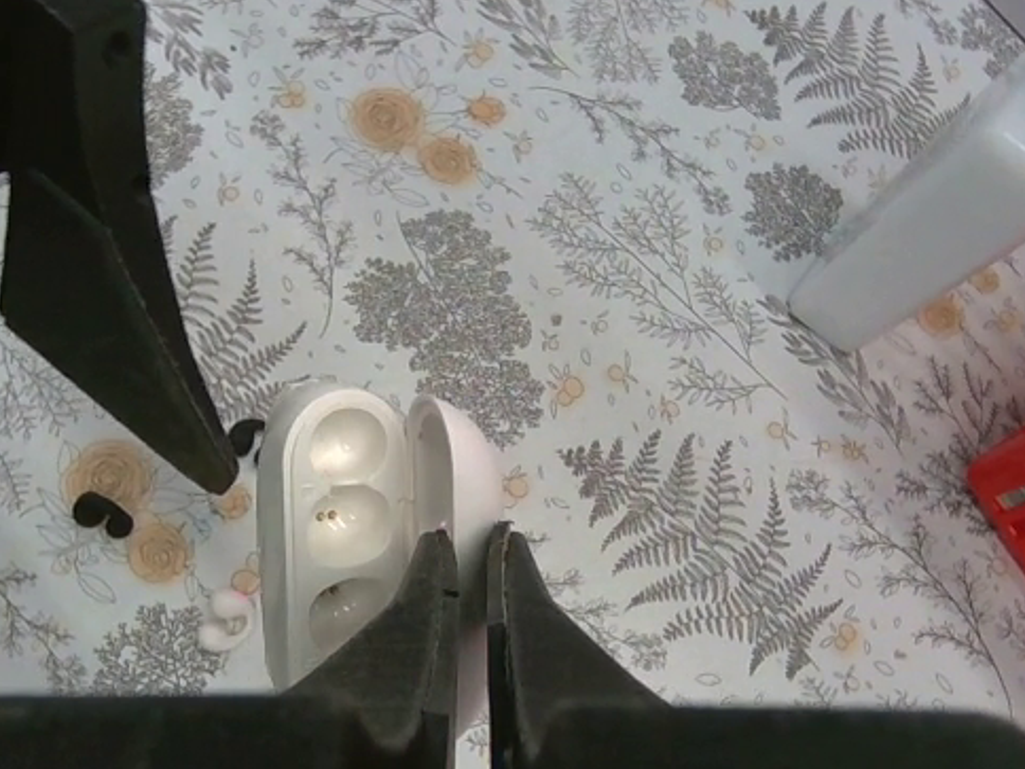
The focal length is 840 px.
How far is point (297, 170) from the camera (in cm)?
43.7
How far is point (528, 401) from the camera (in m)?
0.420
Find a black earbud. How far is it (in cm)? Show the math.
Position in the image: (92, 509)
Endpoints: (75, 502), (132, 531)
Size in pixels = sqrt((132 - 75)^2 + (531 - 502)^2) = 64 px
Actual size ≈ 2.7 cm
Distance = focal length * actual size / size in pixels = 840 * 2.7 / 64 = 35.4 cm
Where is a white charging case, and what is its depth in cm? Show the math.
Position in the image: (361, 477)
Endpoints: (258, 537), (493, 527)
Size in pixels = sqrt((493 - 258)^2 + (537 - 527)^2) = 235 px
Actual size ≈ 4.4 cm
Distance = focal length * actual size / size in pixels = 840 * 4.4 / 235 = 15.7 cm
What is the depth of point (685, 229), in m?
0.454
